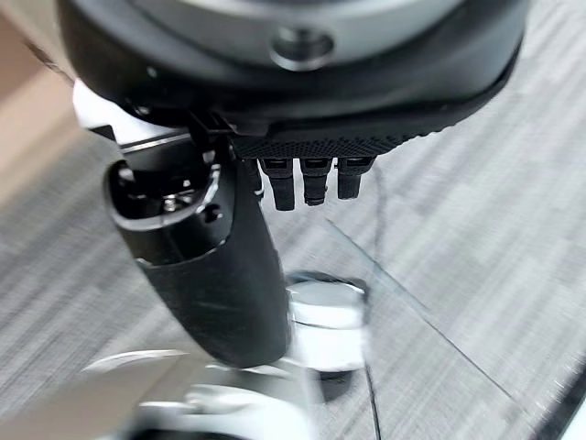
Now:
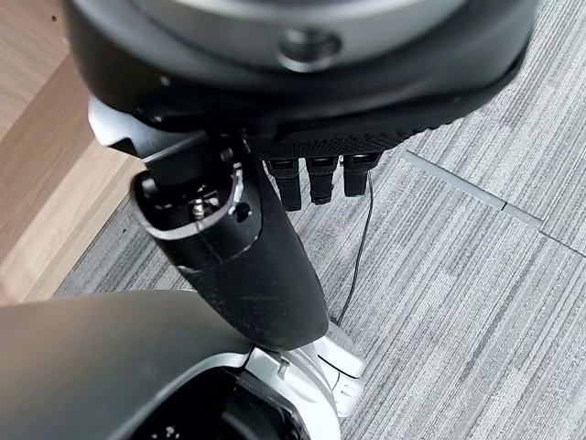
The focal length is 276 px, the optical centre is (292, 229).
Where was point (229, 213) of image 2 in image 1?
moved
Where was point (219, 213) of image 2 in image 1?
moved
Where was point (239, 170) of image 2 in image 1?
moved
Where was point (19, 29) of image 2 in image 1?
out of view
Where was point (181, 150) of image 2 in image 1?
on the gripper
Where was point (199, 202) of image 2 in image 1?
moved
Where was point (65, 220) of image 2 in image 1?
out of view
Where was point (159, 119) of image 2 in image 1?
on the gripper
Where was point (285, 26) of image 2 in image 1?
moved
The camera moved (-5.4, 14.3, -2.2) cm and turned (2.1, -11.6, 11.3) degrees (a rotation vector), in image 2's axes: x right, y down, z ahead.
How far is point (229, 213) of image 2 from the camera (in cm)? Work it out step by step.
Same point in image 1: it moved, so can't triangulate
Depth by eye ≈ 7.0 cm
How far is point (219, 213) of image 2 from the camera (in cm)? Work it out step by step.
Same point in image 1: it moved, so can't triangulate
Depth by eye ≈ 7.0 cm
